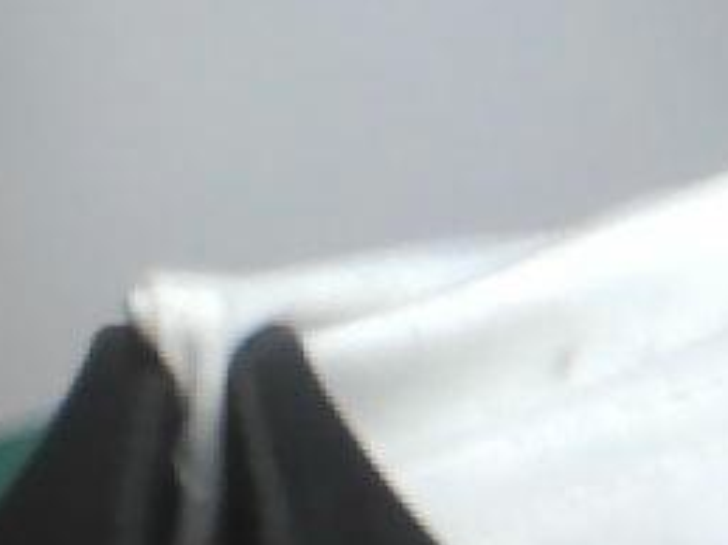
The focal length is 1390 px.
point 271,403 camera distance: 103 millimetres
point 333,498 depth from viewpoint: 91 millimetres
Euclidean distance point 268,487 to point 333,498: 4 millimetres
sensor-to-point 268,487 distance: 92 millimetres
point 248,411 z-depth: 102 millimetres
point 7,537 range from camera: 85 millimetres
3D dist point 271,403 to point 7,537: 24 millimetres
